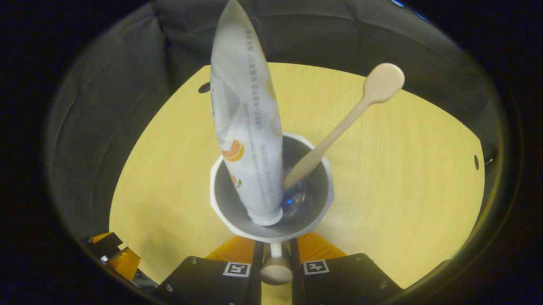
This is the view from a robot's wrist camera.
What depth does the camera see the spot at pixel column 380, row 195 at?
It's roughly 174 millimetres from the lens.
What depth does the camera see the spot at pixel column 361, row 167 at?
It's roughly 203 millimetres from the lens.
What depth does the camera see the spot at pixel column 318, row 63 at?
It's roughly 434 millimetres from the lens.
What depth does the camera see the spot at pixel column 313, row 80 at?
It's roughly 324 millimetres from the lens.
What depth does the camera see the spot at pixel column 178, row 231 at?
It's roughly 185 millimetres from the lens.
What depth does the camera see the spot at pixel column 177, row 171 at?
It's roughly 240 millimetres from the lens.
